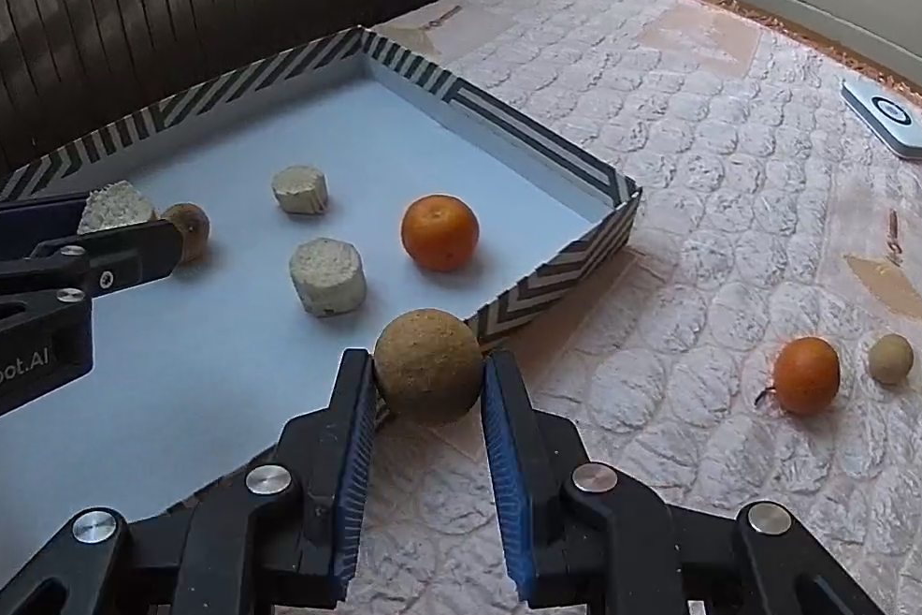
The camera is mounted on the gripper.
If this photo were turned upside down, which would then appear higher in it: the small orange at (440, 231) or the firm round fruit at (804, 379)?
The firm round fruit.

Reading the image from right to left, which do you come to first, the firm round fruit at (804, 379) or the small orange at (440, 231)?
The firm round fruit.

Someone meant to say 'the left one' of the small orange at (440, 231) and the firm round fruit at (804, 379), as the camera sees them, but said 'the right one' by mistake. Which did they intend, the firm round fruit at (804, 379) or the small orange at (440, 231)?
The small orange.

